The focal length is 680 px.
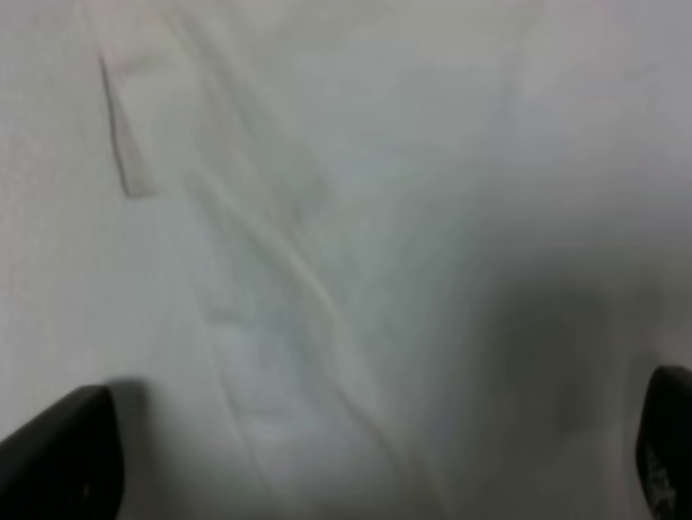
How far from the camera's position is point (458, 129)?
0.14 metres

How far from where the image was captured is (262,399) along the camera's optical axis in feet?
0.41

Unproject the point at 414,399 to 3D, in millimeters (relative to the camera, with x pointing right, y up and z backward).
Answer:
(13, -27, -132)

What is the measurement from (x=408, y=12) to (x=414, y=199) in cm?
3.6

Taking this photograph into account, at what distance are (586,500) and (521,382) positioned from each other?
29 millimetres

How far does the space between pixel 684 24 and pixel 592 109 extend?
30mm

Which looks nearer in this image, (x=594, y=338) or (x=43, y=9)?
(x=43, y=9)

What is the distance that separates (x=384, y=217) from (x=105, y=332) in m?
0.05

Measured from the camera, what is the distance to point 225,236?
0.12 m

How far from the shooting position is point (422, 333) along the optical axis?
13.3 cm

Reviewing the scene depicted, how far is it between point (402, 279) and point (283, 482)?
0.143ft

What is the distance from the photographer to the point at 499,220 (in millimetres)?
138

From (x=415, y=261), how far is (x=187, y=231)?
0.04 metres

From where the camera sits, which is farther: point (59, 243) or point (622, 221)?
point (622, 221)

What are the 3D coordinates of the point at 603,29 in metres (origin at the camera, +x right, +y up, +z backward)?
(0.054, 0.048, -0.144)

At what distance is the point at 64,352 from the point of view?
11.4 centimetres

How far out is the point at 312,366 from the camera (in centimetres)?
12.7

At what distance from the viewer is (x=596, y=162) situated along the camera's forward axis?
14.3cm

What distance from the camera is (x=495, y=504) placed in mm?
137

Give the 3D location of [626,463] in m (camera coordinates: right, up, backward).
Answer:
(0.059, -0.043, -0.146)
